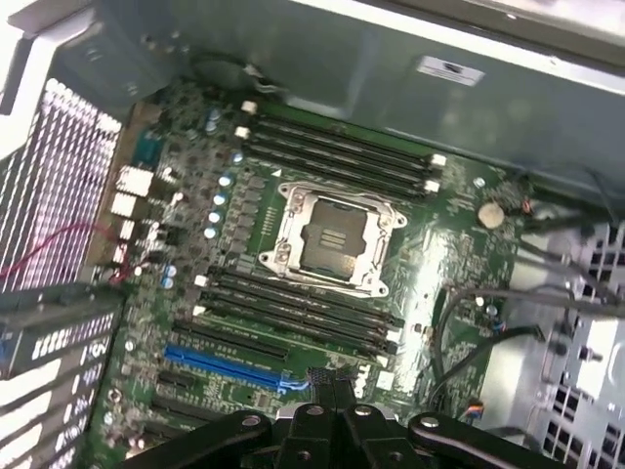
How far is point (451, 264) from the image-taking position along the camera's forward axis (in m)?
0.303

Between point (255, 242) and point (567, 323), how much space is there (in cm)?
24.5

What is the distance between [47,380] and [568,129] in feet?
1.101

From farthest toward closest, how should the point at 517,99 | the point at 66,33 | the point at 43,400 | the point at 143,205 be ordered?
the point at 143,205
the point at 43,400
the point at 517,99
the point at 66,33

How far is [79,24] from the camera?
0.554 ft

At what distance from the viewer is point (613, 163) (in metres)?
0.245

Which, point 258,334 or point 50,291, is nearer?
point 50,291

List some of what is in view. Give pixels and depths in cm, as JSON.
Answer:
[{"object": "motherboard", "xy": [459, 244], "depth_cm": 30.3}]

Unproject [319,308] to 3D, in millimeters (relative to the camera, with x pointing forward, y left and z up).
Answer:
(297, -6, -53)

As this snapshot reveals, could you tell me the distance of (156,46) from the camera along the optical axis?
22.5 centimetres

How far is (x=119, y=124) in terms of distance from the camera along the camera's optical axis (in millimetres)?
262

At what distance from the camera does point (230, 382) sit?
297 millimetres

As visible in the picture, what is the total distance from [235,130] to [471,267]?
0.706 ft

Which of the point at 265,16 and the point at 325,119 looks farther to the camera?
the point at 325,119

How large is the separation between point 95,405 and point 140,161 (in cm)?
19.2

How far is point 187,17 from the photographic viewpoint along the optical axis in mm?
207

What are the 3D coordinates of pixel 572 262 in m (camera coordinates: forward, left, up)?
(0.316, -0.217, -0.019)

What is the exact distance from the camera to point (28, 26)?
16.4cm
